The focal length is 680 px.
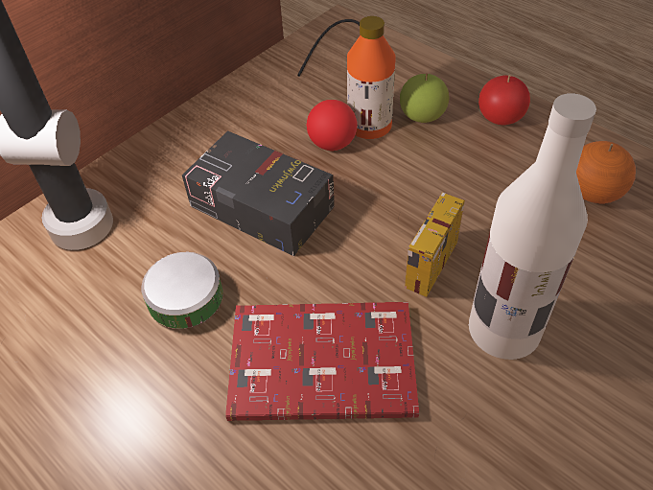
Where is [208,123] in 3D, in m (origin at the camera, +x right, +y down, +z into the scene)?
(-0.166, -0.172, 0.953)

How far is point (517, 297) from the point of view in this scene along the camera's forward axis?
24.44 inches

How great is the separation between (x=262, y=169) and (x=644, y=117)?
5.246 feet

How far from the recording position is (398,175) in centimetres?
87.5

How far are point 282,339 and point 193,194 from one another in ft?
0.749

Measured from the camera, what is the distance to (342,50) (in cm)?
105.1

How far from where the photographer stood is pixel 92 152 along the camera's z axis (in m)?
1.106

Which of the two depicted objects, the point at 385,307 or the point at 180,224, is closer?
the point at 385,307

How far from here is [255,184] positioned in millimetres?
793

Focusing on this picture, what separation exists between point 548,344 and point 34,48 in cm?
77.1

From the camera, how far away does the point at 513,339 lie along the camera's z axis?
0.674 metres

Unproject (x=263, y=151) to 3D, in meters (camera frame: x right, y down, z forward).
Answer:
(-0.078, -0.114, 0.828)

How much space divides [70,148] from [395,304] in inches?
15.30

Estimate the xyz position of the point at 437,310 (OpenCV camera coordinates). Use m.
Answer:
(0.122, 0.071, 0.744)

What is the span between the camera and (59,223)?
2.608 feet

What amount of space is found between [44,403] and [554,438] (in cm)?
50.5

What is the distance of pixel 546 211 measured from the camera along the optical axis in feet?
1.790

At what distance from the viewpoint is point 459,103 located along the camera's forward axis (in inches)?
37.88

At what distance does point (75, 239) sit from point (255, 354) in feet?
0.879
